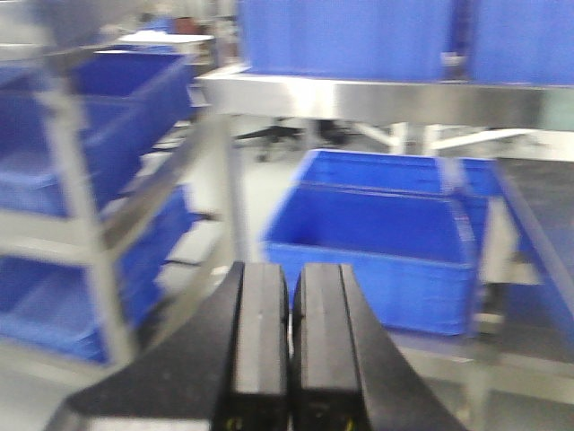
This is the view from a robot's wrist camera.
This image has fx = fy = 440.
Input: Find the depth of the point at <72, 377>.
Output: In camera coordinates, the point at <72, 377> has a depth of 1077 mm.
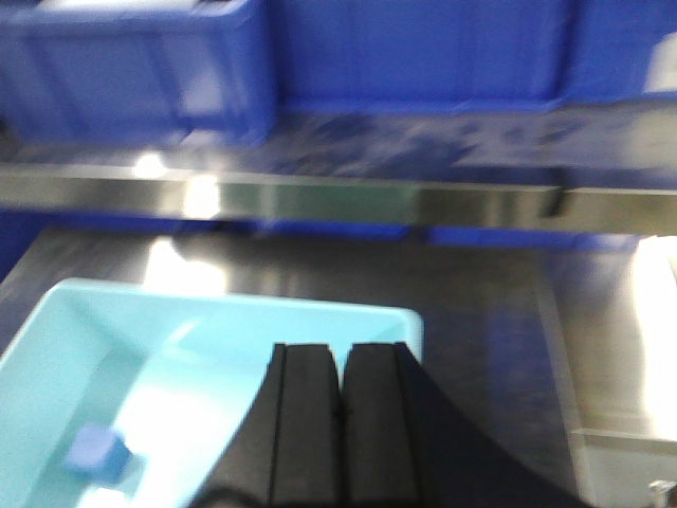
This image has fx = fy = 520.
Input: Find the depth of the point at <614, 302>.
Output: In camera coordinates, the point at <614, 302> has a depth of 1029 mm.
